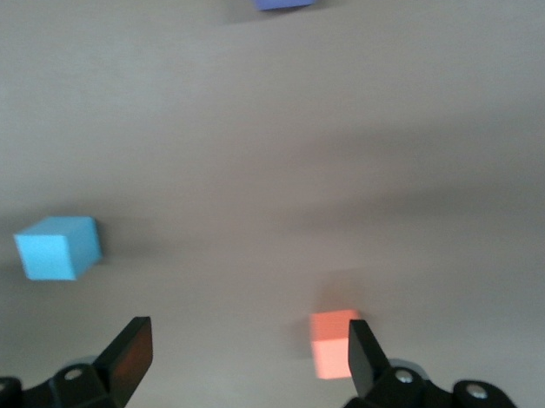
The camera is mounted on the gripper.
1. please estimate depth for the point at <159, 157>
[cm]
41.7 cm
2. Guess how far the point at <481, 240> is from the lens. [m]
0.434 m
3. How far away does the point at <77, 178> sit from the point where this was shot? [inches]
17.0 in
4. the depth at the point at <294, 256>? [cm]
45.4 cm
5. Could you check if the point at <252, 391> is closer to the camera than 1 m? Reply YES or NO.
YES
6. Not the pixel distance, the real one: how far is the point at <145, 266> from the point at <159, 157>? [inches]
6.3 in
